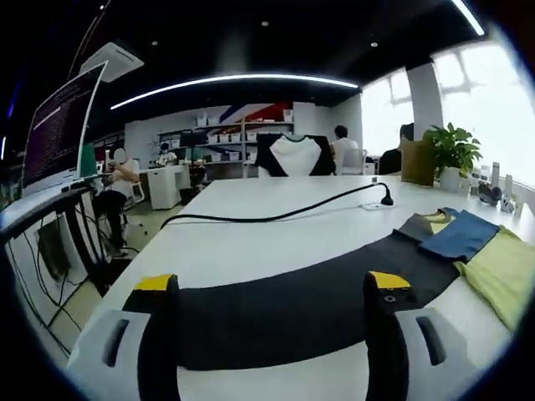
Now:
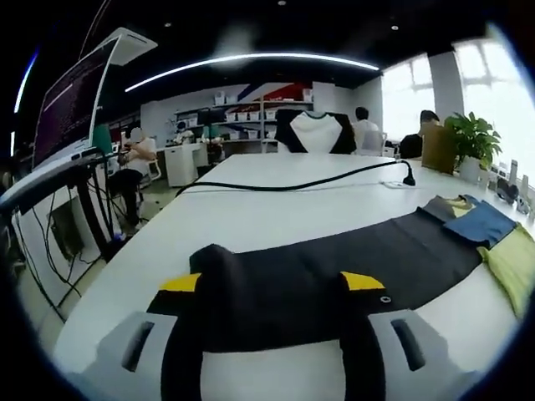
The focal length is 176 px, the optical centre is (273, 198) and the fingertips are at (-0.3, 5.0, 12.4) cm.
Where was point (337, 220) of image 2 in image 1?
[316, 248]
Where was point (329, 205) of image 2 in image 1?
[307, 234]
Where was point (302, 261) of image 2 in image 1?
[281, 292]
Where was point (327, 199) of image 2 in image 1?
[307, 226]
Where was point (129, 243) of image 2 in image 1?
[122, 275]
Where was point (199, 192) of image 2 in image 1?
[184, 224]
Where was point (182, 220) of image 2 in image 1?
[168, 253]
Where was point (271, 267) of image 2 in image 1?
[253, 298]
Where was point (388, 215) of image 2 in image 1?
[364, 241]
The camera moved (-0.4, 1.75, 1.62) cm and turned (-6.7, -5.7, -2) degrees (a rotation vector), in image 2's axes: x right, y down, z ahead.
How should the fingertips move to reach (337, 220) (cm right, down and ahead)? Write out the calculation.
Same point in image 1: (316, 248)
Lens distortion: too large to triangulate
Estimated depth ≈ 20.6 cm
Right of the camera ≈ 7.9 cm
Down from the camera ≈ 2.7 cm
Offset = (right, down, depth) − fingertips = (7.9, 2.7, 20.6) − (-0.3, 5.0, 12.4) = (8.2, -2.3, 8.2) cm
Between the fingers? no
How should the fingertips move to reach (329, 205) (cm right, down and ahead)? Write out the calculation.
Same point in image 1: (307, 234)
Lens distortion: too large to triangulate
Estimated depth ≈ 25.2 cm
Right of the camera ≈ 8.4 cm
Down from the camera ≈ 1.0 cm
Offset = (right, down, depth) − fingertips = (8.4, 1.0, 25.2) − (-0.3, 5.0, 12.4) = (8.7, -4.0, 12.8) cm
Between the fingers? no
